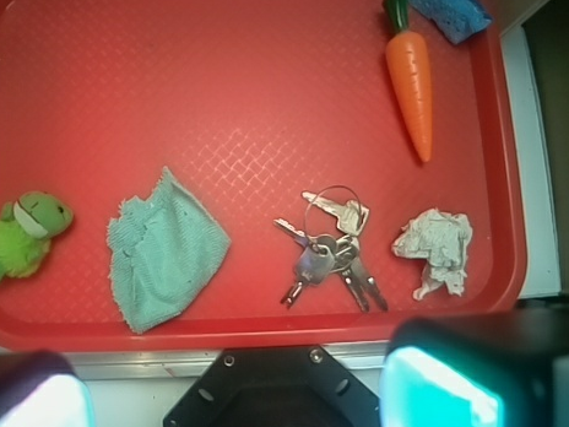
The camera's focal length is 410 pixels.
(1) Does pixel (183, 84) fall at a range of less than 20 centimetres from the camera? Yes or no?
Solution: No
(2) Does pixel (87, 301) fall at a range of less than 70 centimetres from the camera? Yes or no?
Solution: Yes
(3) Does pixel (390, 279) fall at a range of less than 10 centimetres from the camera? Yes or no?
Solution: No
(4) Does pixel (5, 139) fall at a range of less than 10 centimetres from the camera? Yes or no?
Solution: No
